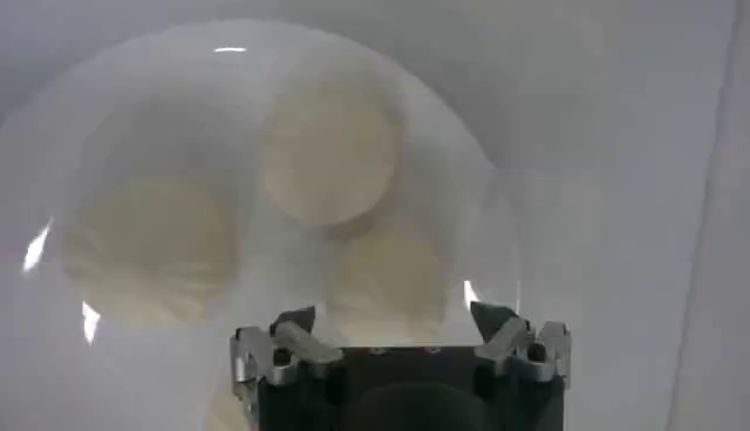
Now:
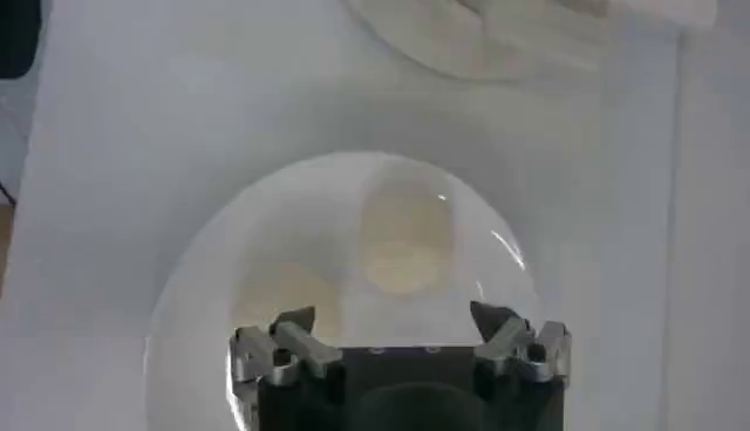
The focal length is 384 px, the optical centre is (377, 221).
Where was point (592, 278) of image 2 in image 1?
[595, 224]
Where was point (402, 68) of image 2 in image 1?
out of view
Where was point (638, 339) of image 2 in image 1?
[650, 306]
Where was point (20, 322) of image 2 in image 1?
out of view
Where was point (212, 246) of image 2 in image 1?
[34, 141]
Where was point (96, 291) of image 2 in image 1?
out of view
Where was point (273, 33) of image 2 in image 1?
out of view
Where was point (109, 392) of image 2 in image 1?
out of view
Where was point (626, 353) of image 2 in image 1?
[632, 323]
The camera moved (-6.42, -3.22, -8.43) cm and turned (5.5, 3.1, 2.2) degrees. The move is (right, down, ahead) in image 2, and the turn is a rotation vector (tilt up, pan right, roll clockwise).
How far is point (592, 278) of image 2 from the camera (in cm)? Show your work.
In image 1: (595, 224)
Lens distortion: small
With the camera's turn undone = (595, 224) rotated by (-5.5, -3.1, -2.2) degrees = (570, 253)
Shift in y = 253 - 278 = -25 px
Pixels from centre = 253 - 221 = 32 px
Depth = (focal length · move down - pixels from centre · move ahead) / shift = (384 · (-3.22) - 32 · (-8.43)) / (-25) = (-1236.48 - (-269.76)) / (-25) = -966.72 / (-25) = 38.7 cm
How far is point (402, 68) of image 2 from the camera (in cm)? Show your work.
In image 1: out of view, so can't triangulate
Depth ≈ 33.0 cm
